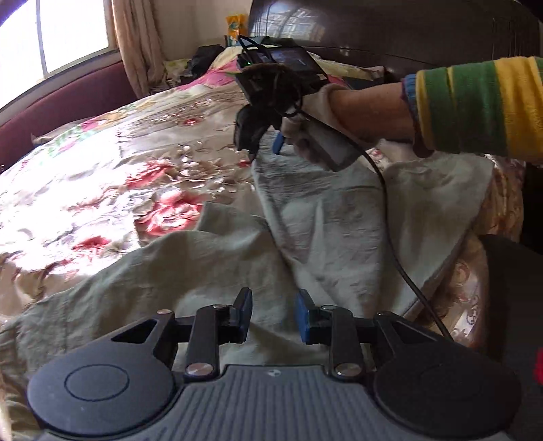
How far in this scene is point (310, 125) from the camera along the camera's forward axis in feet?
0.751

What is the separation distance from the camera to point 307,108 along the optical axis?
218 millimetres

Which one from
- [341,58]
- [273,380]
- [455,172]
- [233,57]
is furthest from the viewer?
[233,57]

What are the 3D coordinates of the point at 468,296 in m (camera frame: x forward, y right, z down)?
(0.174, 0.175, 0.055)

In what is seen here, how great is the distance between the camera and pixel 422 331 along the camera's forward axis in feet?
0.244

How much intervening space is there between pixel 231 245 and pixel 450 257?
20.4 cm

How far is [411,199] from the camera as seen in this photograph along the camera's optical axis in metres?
0.280

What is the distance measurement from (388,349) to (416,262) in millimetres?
168

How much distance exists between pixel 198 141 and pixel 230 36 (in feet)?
5.172

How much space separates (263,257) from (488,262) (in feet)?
0.802

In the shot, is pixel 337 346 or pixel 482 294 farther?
pixel 482 294

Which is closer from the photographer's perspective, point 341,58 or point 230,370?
point 230,370

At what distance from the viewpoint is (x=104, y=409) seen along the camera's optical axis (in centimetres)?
3.8

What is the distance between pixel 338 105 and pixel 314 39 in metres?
1.161

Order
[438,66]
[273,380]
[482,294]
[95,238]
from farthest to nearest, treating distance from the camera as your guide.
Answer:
[438,66], [95,238], [482,294], [273,380]

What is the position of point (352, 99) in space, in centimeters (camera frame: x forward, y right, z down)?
(19.8, 7.1, -12.3)

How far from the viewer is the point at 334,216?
0.845 feet

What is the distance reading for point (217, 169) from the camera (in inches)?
15.15

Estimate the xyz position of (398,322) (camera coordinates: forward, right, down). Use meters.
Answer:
(0.084, 0.047, 0.033)

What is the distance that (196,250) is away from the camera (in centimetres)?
21.5

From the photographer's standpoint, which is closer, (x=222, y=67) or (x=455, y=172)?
(x=455, y=172)

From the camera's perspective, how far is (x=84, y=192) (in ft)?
1.223

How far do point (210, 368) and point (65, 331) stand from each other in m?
0.195
